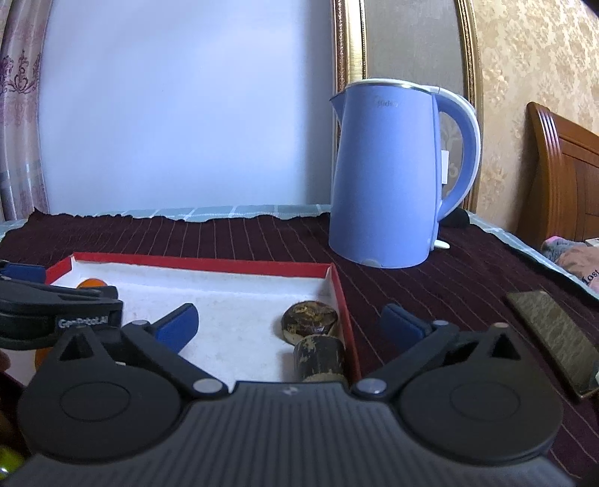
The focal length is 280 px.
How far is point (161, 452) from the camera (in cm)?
3.4
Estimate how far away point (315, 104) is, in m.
0.723
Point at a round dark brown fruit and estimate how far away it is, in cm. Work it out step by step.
Position in the image: (306, 318)
Opposite edges: (282, 328), (335, 311)
Apparent size = √((335 − 282)² + (328 − 311)²) = 56 px
Real size ≈ 4.4 cm
Depth = focal length × real size ÷ apparent size = 280 × 4.4 ÷ 56 = 22.0 cm
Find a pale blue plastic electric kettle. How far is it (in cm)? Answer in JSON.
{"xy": [388, 206], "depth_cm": 32.1}
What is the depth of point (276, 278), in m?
0.272
